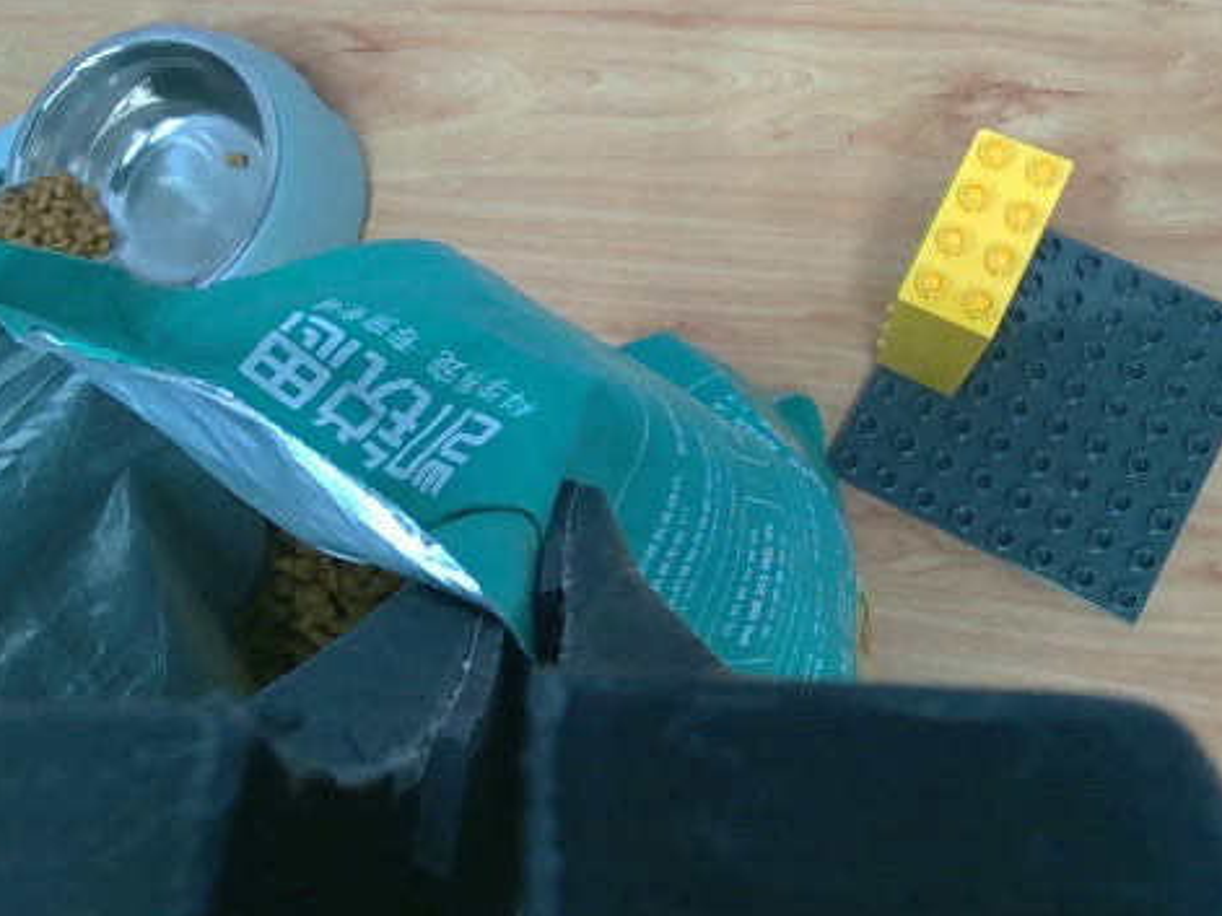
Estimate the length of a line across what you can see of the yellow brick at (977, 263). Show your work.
Physical size ≈ 3.1 cm
Opposite edges: (925, 236), (1015, 282)
Size in the image = √((1015 − 925)² + (282 − 236)²) = 101 px
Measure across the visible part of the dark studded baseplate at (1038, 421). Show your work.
Physical size ≈ 12.6 cm
Opposite edges: (979, 545), (1117, 260)
Size in the image = √((1117 − 979)² + (545 − 260)²) = 317 px
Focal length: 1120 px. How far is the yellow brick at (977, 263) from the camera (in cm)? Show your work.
Distance = focal length × physical size / size in the image = 1120 × 3.1 / 101 = 34.4 cm
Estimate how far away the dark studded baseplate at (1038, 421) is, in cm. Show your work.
Distance = focal length × physical size / size in the image = 1120 × 12.6 / 317 = 44.5 cm
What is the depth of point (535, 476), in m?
0.125
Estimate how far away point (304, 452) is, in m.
0.114
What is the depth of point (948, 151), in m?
0.470
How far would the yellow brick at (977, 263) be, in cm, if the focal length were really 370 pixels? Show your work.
Distance = focal length × physical size / size in the image = 370 × 3.1 / 101 = 11.4 cm
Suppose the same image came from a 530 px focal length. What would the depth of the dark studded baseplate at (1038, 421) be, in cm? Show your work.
Distance = focal length × physical size / size in the image = 530 × 12.6 / 317 = 21.1 cm
